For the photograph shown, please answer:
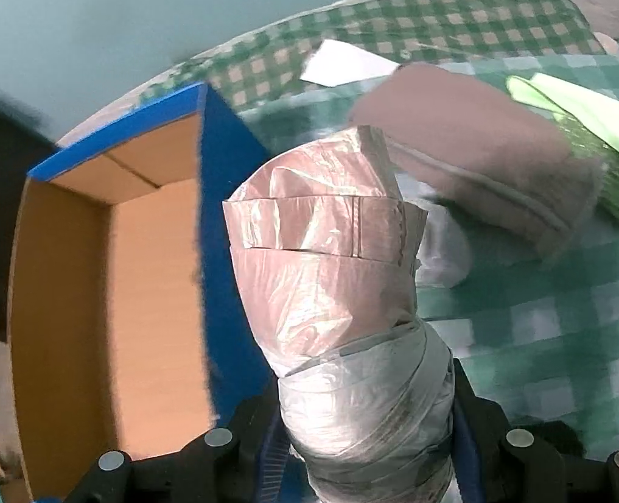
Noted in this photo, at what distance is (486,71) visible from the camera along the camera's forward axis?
0.921ft

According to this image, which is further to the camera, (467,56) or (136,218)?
(467,56)

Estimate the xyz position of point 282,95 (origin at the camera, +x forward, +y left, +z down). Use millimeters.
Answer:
(763, 66, -338)

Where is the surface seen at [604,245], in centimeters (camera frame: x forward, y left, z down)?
(21.7, -22.0, -0.7)

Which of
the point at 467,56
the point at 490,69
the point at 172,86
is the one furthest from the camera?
the point at 172,86

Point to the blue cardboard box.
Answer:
(223,201)

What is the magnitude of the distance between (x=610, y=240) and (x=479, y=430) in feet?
0.792

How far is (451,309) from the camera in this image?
0.245 metres

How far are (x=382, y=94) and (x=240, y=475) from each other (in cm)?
28.4

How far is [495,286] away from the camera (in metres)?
0.239

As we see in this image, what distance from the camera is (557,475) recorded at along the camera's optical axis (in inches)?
2.07

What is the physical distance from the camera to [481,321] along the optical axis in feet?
0.774

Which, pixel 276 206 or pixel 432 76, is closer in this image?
pixel 276 206

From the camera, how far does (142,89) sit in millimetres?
863

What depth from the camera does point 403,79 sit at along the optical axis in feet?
0.915

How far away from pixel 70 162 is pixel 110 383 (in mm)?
211

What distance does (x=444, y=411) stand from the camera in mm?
81
